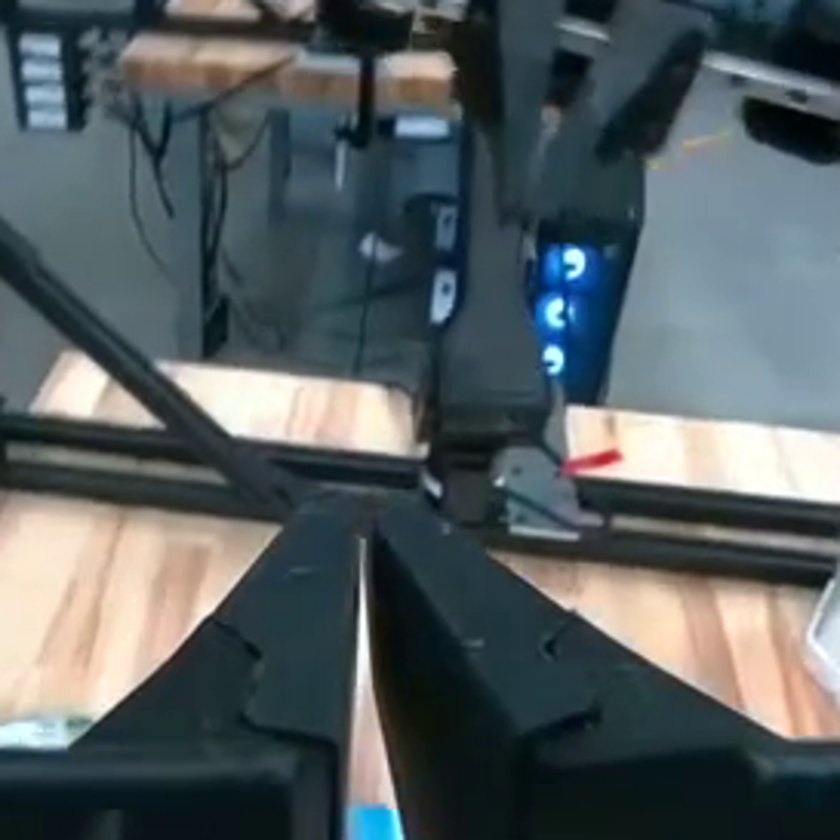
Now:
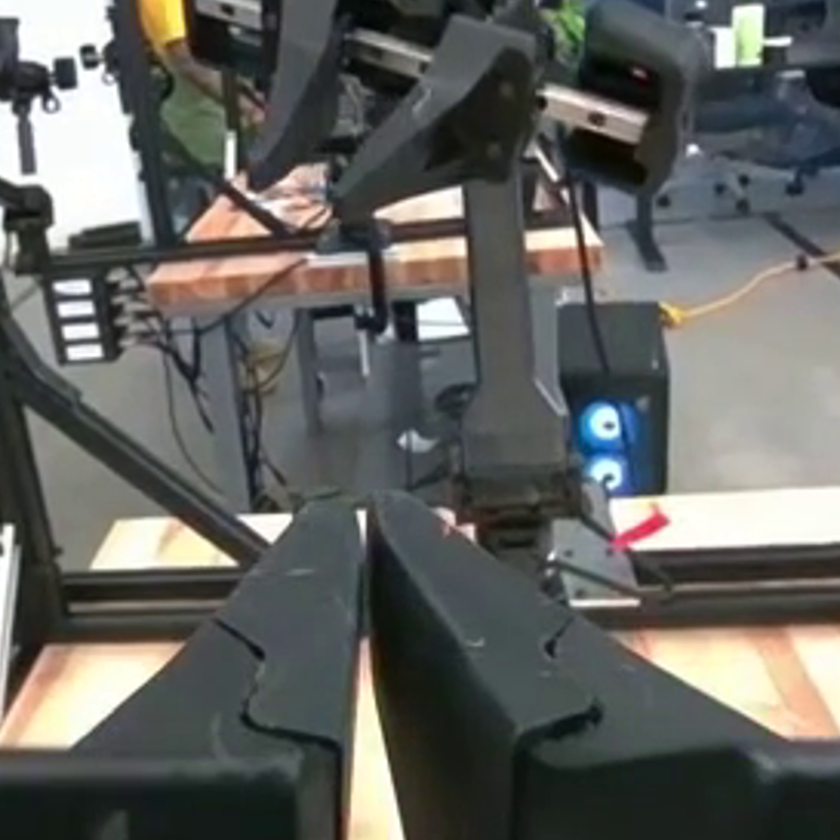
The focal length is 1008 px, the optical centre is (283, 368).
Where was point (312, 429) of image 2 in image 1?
[273, 217]
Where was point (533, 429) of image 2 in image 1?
[514, 355]
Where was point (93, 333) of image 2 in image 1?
[59, 100]
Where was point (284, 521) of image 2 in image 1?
[237, 380]
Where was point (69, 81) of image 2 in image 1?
out of view
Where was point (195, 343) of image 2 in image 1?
[165, 125]
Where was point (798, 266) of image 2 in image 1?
hidden
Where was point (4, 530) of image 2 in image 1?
out of view
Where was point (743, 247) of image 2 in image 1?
hidden
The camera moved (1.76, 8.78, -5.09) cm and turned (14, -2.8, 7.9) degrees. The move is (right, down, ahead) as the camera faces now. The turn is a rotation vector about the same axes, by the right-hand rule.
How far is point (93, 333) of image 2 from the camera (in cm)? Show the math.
In image 1: (59, 100)
Lens distortion: small
Without the rotation = (59, 100) rotated by (-14, 2.8, -7.9) degrees = (100, 381)
Disparity in y = 381 - 333 = 48 px
Pixels from centre = 381 - 368 = 13 px
Depth = (focal length * move down - pixels from centre * move ahead) / disparity = (1008 * 8.78 - 13 * (-5.09)) / 48 = (8850.24 - (-66.17)) / 48 = 8916.41 / 48 = 185.8 cm
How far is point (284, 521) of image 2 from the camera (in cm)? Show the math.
In image 1: (237, 380)
Lens distortion: small
Without the rotation = (237, 380) rotated by (-14, 2.8, -7.9) degrees = (305, 634)
Disparity in y = 634 - 521 = 113 px
Pixels from centre = 634 - 368 = 266 px
Depth = (focal length * move down - pixels from centre * move ahead) / disparity = (1008 * 8.78 - 266 * (-5.09)) / 113 = (8850.24 - (-1353.94)) / 113 = 10204.18 / 113 = 90.3 cm
